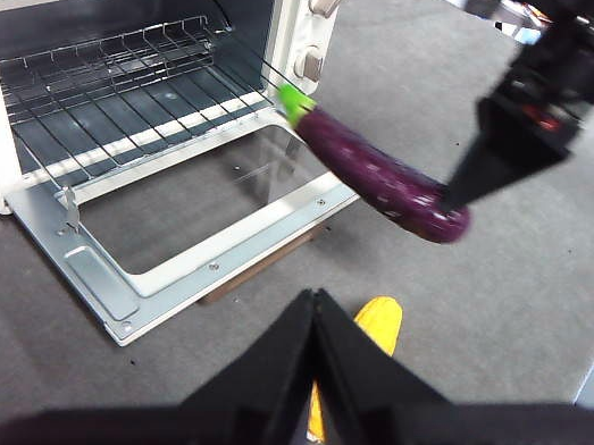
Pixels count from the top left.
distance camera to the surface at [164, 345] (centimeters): 39
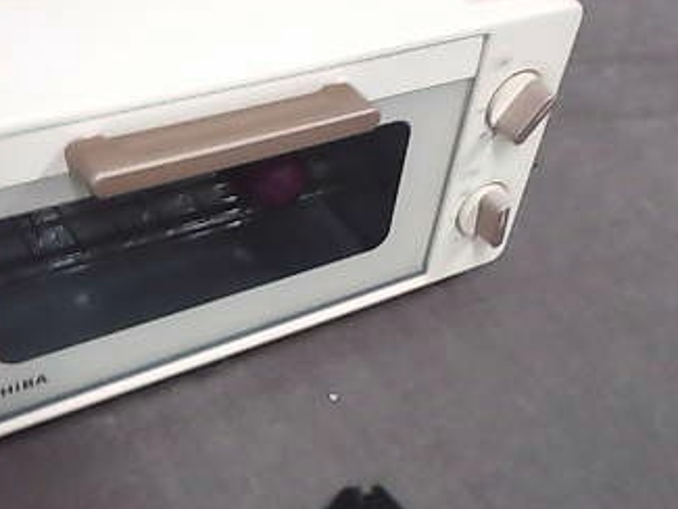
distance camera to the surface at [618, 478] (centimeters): 53
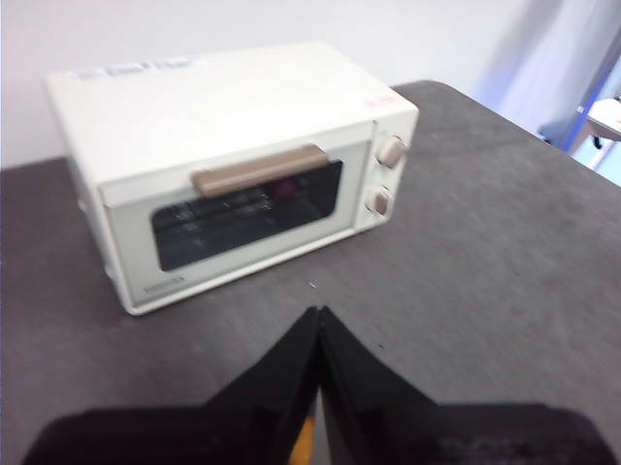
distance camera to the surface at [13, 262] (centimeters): 54
